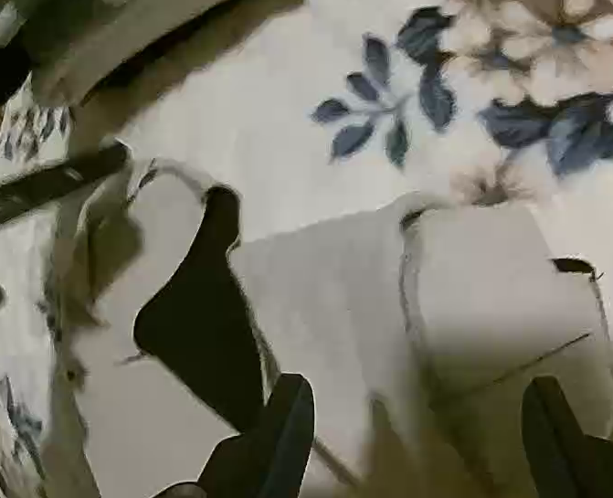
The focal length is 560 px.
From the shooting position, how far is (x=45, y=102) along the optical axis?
1.194 ft

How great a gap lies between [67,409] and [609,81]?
17.58 inches

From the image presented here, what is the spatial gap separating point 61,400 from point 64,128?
0.768 feet

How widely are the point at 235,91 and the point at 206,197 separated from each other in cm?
6.3

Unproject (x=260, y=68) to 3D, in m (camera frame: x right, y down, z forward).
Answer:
(-0.028, -0.101, 0.307)

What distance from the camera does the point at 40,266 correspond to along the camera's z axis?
0.47 m

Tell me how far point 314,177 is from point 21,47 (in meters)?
0.21

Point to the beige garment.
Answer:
(476,347)

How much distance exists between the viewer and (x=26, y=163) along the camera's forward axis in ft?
1.71

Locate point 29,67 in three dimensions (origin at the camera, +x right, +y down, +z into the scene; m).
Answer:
(-0.188, -0.117, 0.329)

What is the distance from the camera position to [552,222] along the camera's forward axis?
19.3 cm

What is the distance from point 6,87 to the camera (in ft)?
1.10

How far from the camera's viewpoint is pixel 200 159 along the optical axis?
0.33m

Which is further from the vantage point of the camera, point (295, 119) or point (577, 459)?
point (295, 119)

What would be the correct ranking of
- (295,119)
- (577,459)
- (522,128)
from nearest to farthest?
1. (577,459)
2. (522,128)
3. (295,119)

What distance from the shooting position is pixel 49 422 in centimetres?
45.6

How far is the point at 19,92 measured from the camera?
0.56 metres
